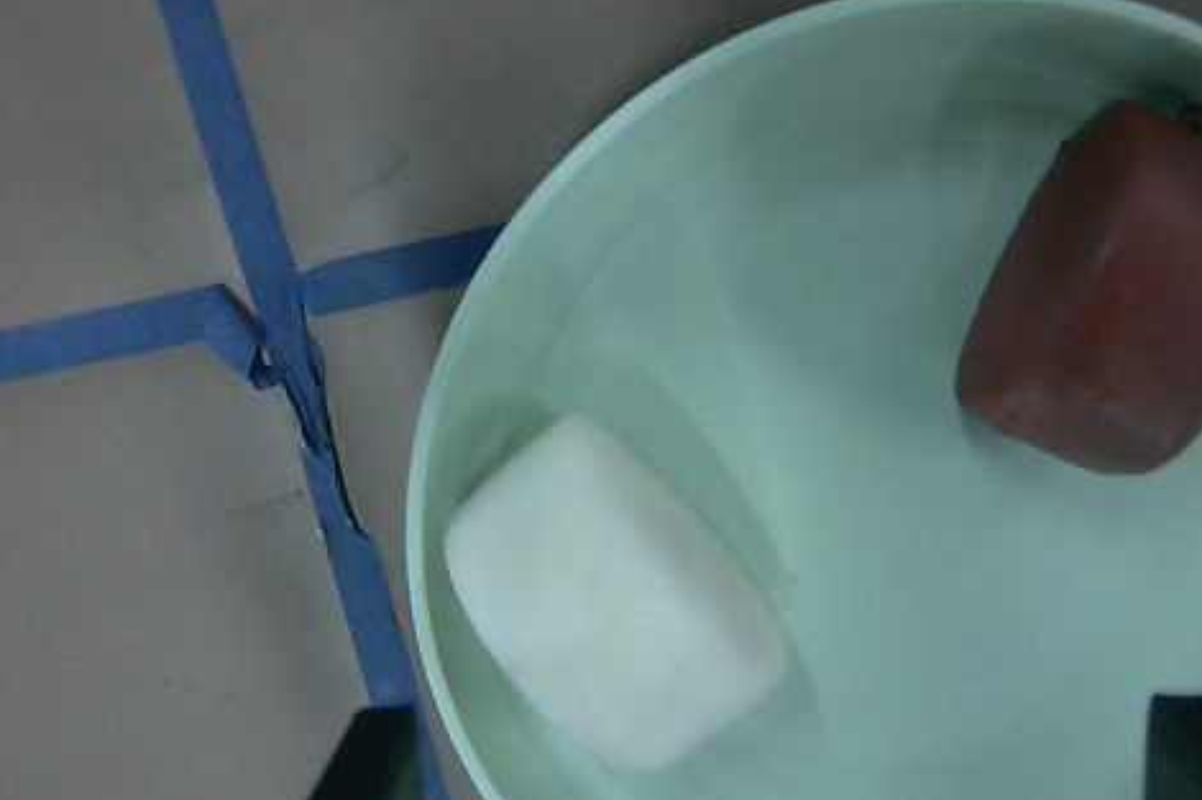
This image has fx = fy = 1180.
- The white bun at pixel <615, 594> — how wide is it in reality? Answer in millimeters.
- I'd estimate 44 millimeters.
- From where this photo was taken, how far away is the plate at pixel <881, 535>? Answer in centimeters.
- It's about 22.8 centimeters away.
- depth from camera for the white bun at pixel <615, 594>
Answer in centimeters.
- 20.4 centimeters or so.
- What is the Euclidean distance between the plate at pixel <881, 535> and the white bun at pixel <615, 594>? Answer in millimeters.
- I get 55 millimeters.
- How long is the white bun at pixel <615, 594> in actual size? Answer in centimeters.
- Approximately 6.3 centimeters.
